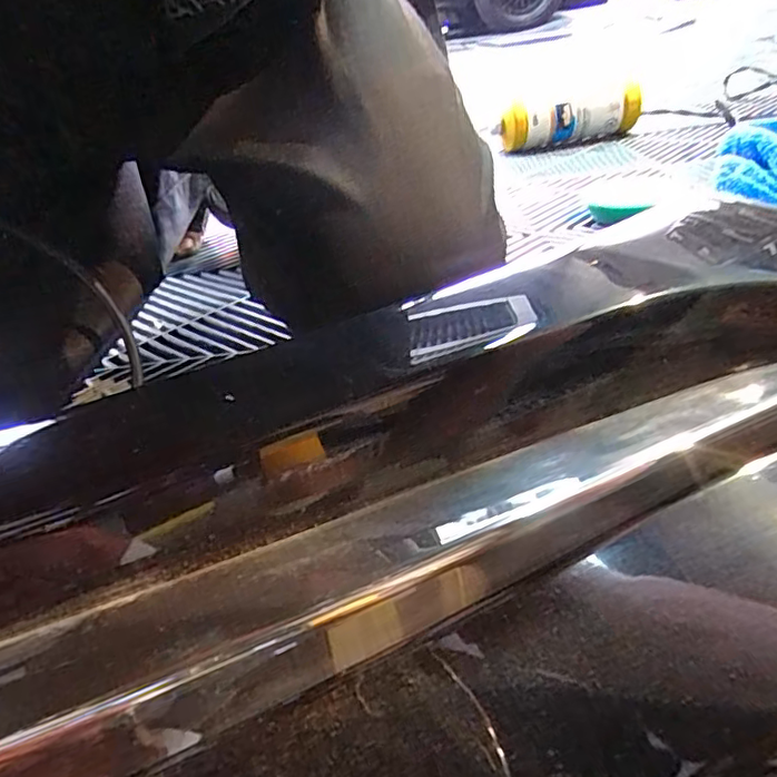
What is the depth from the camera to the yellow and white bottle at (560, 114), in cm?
96.3
